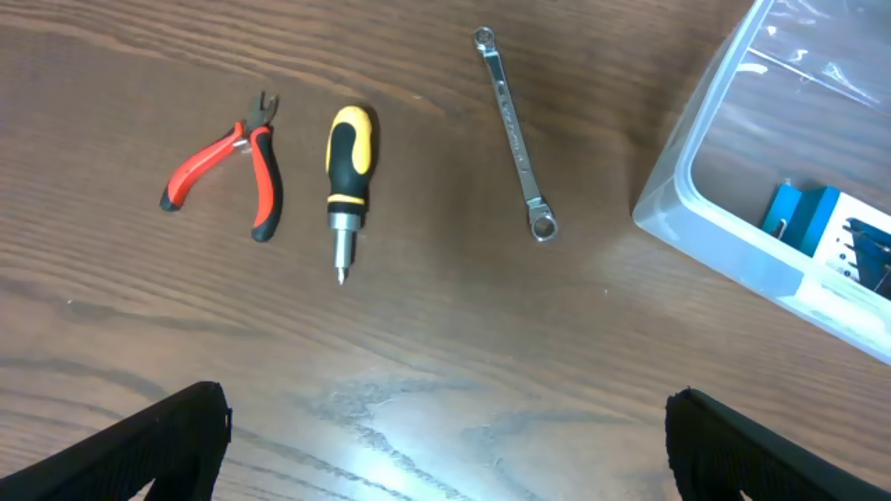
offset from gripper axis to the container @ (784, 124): right: 0.241 m, up: 0.013 m
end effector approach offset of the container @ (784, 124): 0.259 m
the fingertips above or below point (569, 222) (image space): below
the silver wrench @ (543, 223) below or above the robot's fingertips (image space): above
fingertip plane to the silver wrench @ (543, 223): 0.221 m
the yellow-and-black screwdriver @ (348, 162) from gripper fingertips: 0.234 m
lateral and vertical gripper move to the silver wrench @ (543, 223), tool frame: right: 0.066 m, down: 0.049 m
